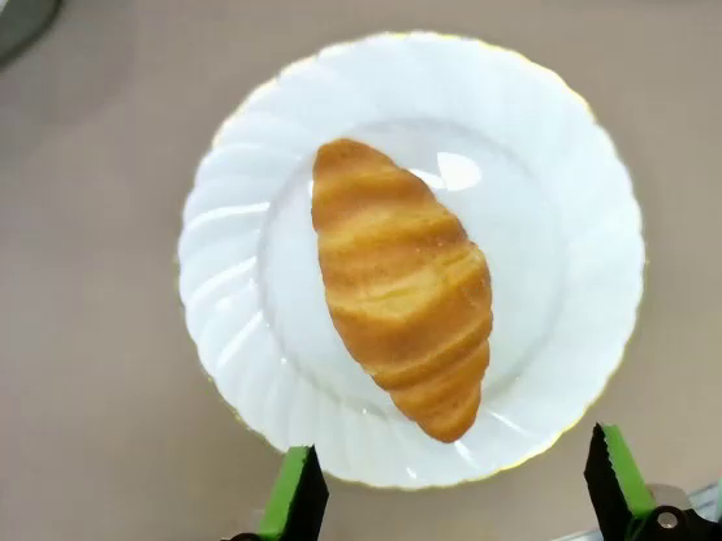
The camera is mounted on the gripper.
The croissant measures 6.7 cm across.
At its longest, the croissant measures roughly 13.1 cm.
